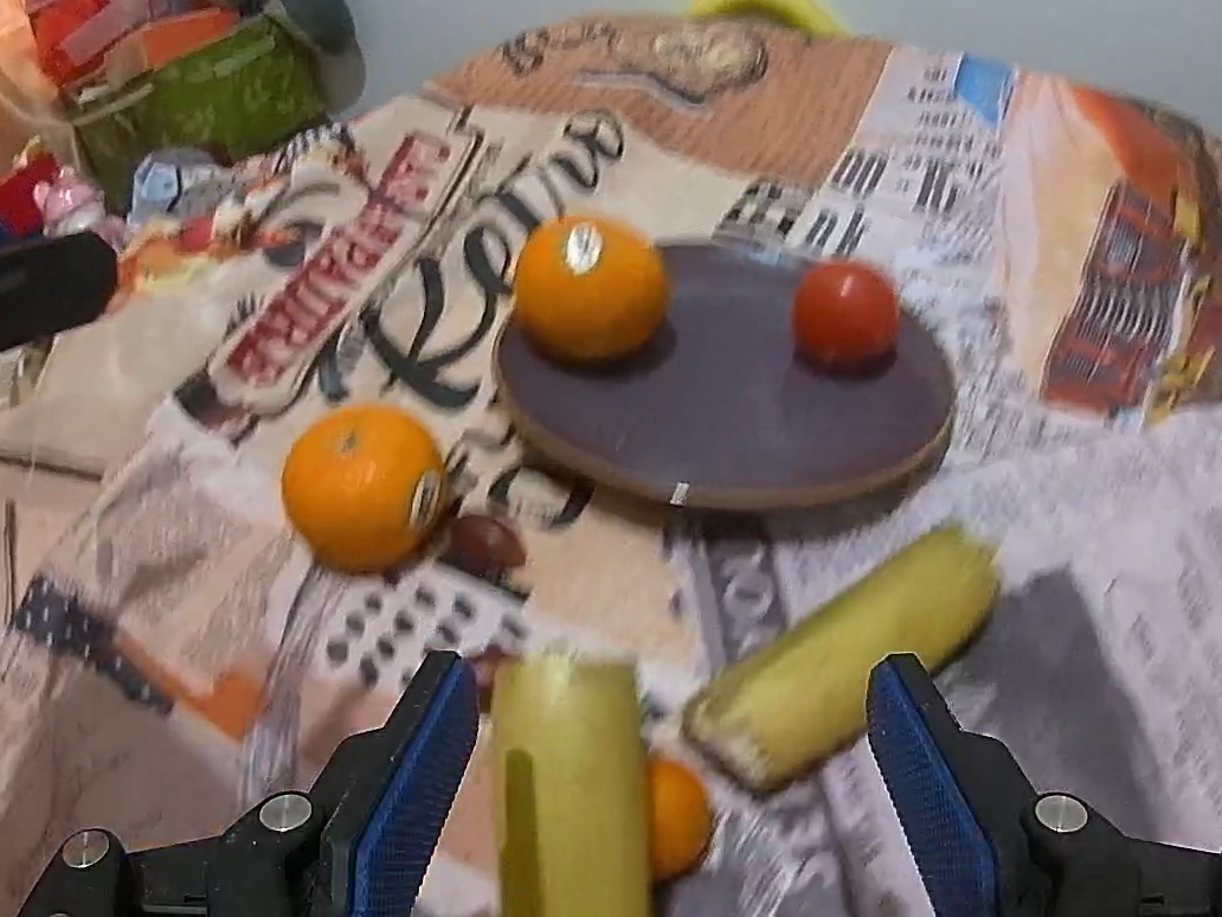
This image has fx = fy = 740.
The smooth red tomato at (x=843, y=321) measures 5 centimeters across.
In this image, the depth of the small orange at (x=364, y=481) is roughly 23 centimeters.
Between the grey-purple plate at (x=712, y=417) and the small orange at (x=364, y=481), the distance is 14 centimeters.
